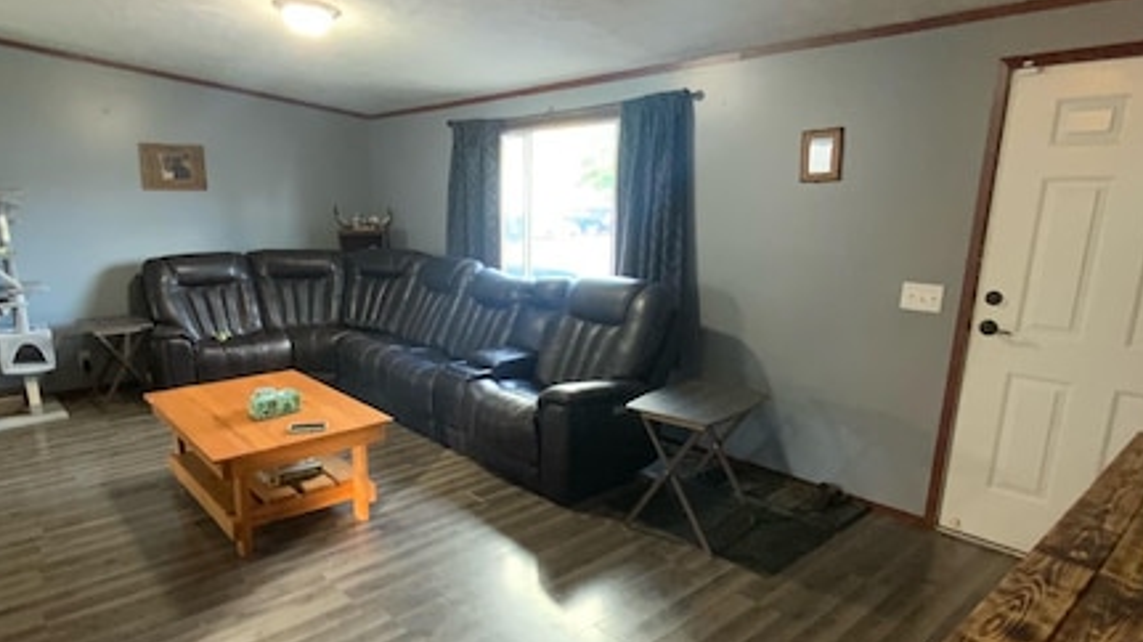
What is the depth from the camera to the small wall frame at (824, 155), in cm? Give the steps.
Edge pixels: (821, 128), (821, 183)
Actual size across the line of sight ≈ 24.9 cm
Apparent size = 183 − 128 = 55 px
Focal length ≈ 680 px
Distance from the camera = focal length × actual size ÷ apparent size = 680 × 24.9 ÷ 55 = 307.9 cm
